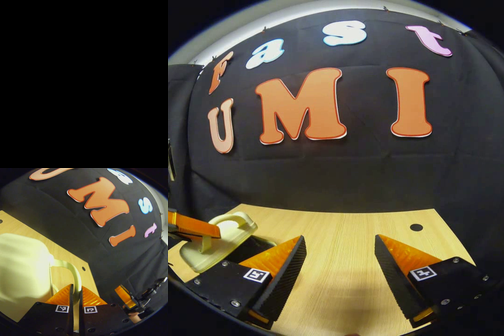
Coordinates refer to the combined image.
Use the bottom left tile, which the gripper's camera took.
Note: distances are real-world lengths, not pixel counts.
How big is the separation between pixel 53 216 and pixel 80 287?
0.526 metres

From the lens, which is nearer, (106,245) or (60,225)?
(60,225)

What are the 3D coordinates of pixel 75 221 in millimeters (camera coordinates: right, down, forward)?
(-61, -257, 500)

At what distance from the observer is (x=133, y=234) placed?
0.627 meters

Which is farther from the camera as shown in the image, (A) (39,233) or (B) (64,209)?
(A) (39,233)

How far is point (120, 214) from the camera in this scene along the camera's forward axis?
1.524 ft

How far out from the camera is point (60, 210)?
0.417 m

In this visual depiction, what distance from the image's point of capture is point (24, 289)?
0.256 feet

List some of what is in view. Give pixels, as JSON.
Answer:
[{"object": "case", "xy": [14, 270]}]

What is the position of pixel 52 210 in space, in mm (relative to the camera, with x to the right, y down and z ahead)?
(-203, -326, 402)

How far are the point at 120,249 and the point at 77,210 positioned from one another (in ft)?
2.163

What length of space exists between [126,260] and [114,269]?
251 mm

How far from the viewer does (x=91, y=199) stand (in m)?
0.370

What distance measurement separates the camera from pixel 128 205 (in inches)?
15.41

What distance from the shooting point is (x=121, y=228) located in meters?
0.573

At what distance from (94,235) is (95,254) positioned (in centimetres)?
28.3

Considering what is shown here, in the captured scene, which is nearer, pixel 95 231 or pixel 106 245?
pixel 95 231

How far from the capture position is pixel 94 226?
0.551m
